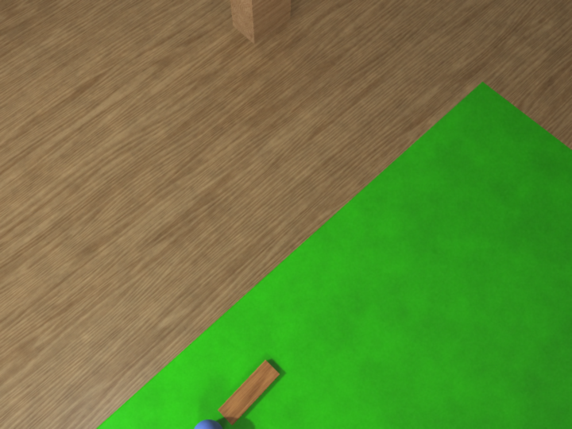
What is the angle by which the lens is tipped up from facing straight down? 23 deg
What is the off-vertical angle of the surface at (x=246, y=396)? 90 deg
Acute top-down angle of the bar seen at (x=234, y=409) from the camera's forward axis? 43 deg
